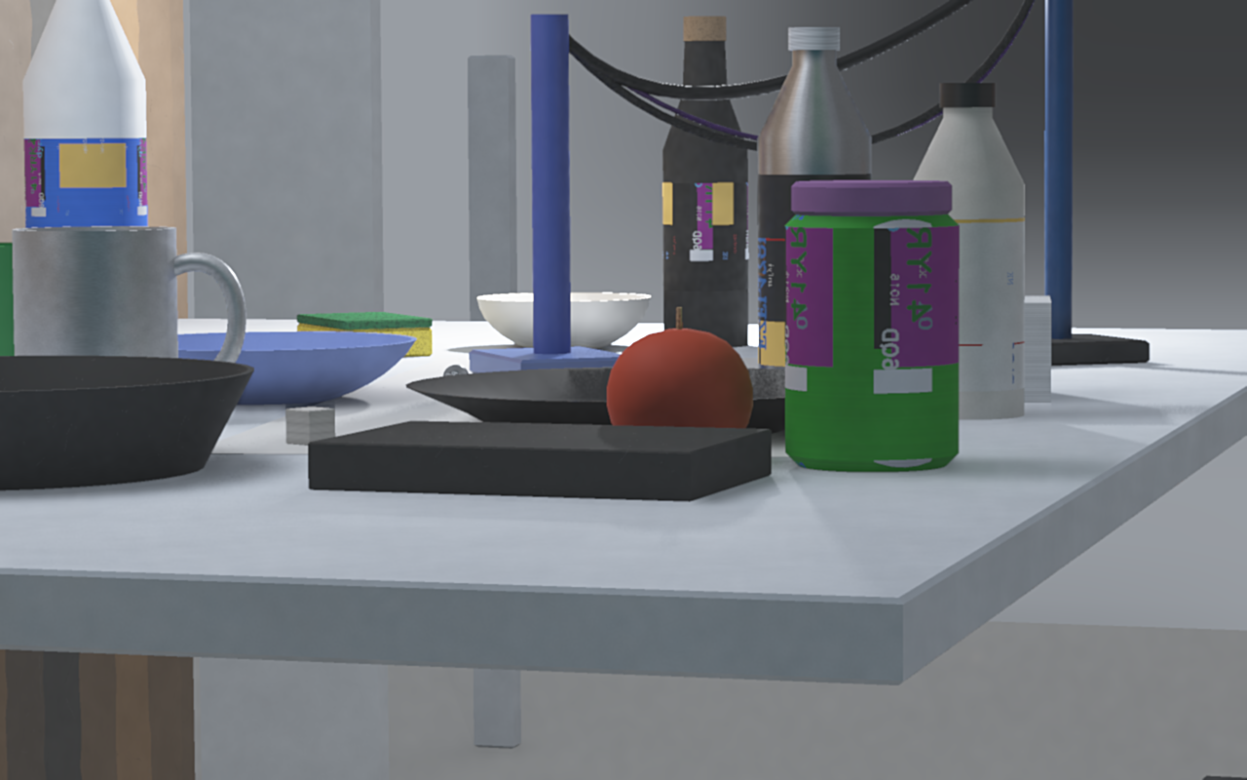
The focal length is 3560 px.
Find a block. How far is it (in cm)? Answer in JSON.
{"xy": [309, 424], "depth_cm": 174.9}
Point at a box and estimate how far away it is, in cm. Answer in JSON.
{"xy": [542, 460], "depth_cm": 150.6}
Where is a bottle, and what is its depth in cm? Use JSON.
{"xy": [705, 202], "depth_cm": 247.4}
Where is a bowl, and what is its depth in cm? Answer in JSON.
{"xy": [587, 317], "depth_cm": 244.2}
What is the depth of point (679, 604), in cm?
120.6
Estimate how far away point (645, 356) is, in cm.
162.6
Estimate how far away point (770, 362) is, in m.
2.081
